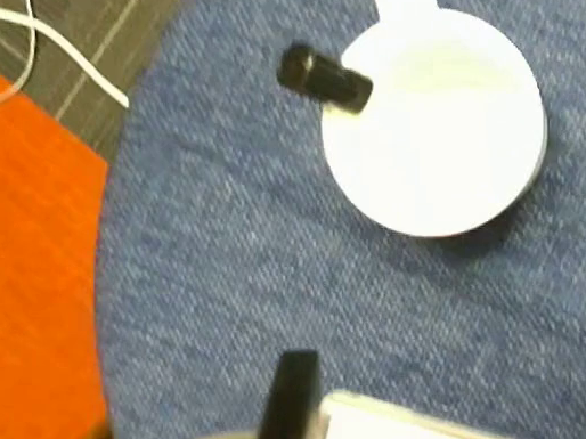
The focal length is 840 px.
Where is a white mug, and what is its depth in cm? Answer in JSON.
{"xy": [437, 149], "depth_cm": 33.2}
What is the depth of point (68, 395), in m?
1.239
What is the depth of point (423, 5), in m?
0.333
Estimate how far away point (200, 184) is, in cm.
46.9
